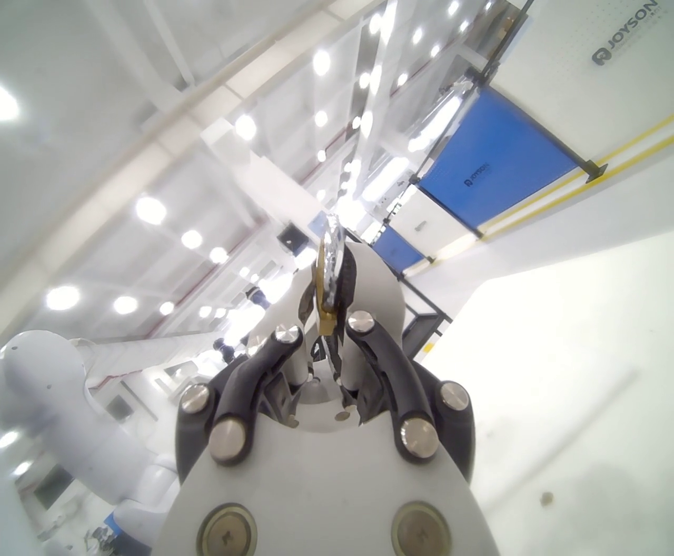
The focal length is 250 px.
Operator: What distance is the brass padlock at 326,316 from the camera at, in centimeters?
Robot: Maybe 15.2 cm.
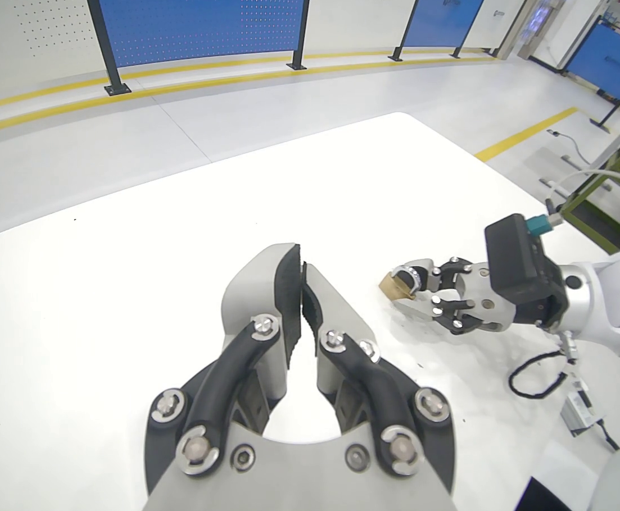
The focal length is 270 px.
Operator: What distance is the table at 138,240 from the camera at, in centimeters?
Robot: Maybe 34.1 cm.
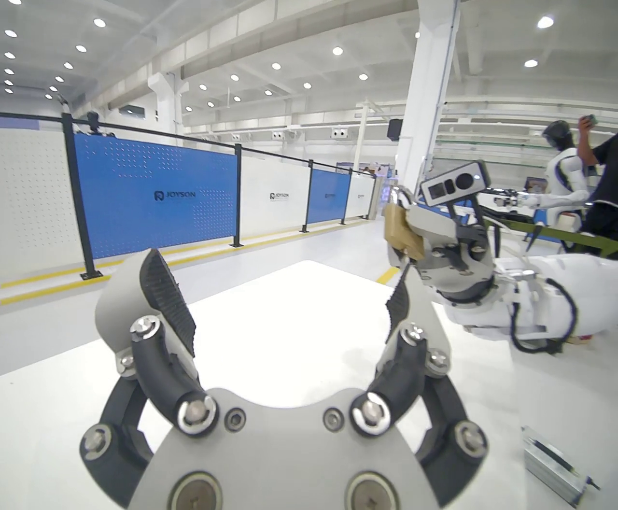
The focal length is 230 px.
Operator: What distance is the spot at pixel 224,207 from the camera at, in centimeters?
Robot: Maybe 259.4 cm.
